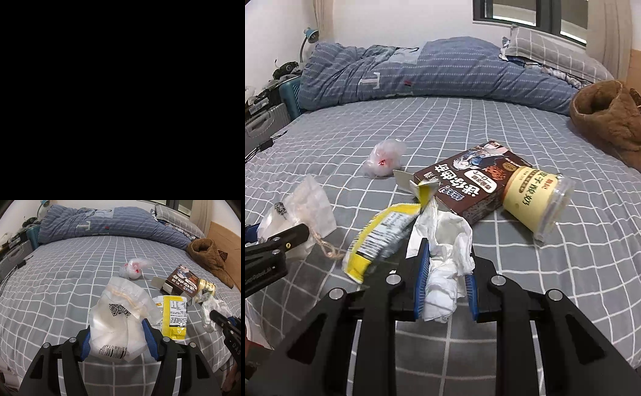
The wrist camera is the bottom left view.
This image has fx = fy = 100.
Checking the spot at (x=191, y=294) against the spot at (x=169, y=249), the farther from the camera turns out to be the spot at (x=169, y=249).
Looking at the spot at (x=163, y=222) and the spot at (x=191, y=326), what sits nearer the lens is the spot at (x=191, y=326).
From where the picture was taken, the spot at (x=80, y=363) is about twelve centimetres away.
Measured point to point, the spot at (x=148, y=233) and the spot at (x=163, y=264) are forty-seven centimetres apart.
